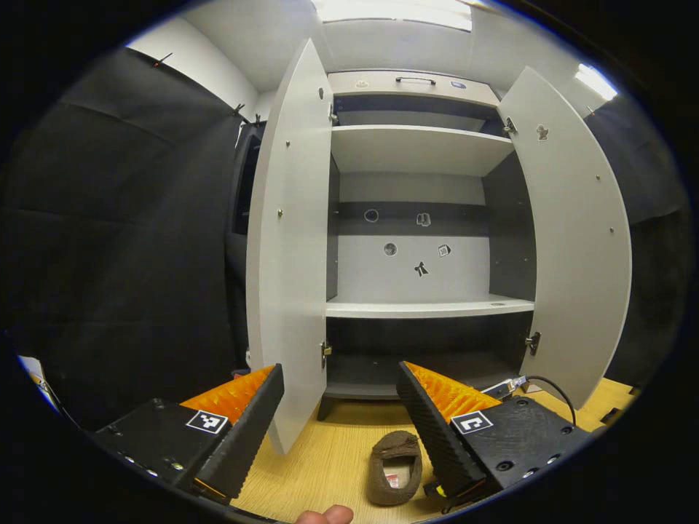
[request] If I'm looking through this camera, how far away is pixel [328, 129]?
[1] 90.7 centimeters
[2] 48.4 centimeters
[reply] [2]
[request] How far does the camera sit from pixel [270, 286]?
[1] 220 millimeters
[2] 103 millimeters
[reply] [1]
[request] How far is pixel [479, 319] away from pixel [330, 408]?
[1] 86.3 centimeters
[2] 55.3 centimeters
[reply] [2]
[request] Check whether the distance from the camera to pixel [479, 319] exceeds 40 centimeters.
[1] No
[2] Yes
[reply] [2]
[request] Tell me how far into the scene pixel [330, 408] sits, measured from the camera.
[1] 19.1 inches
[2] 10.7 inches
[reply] [1]
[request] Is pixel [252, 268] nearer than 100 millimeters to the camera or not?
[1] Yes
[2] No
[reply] [2]
